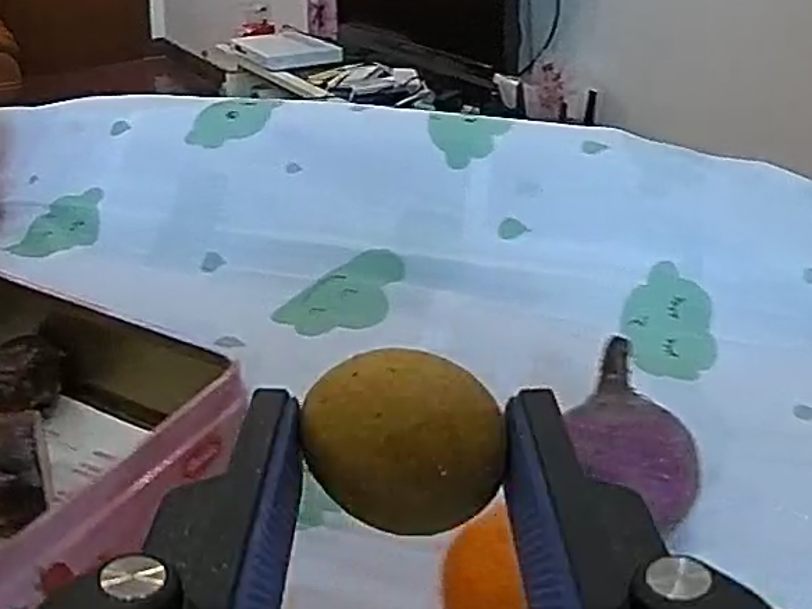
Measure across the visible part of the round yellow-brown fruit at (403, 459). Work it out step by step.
True size ~ 2.6 cm
Opposite edges: (403, 349), (403, 534)
Apparent size = 534 - 349 = 185 px
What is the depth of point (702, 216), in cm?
37.6
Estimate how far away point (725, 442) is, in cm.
28.4
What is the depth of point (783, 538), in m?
0.234
